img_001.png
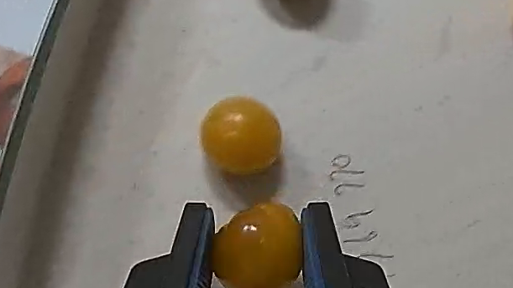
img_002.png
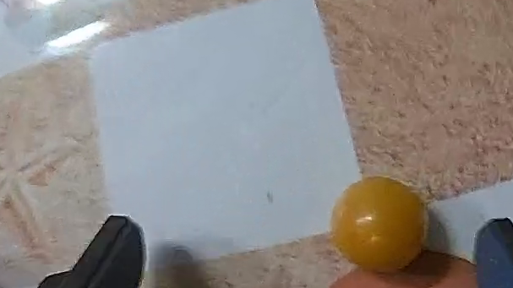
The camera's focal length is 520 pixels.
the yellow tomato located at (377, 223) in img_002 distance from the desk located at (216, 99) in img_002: 0.05 m
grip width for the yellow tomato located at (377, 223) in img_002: 0.02 m
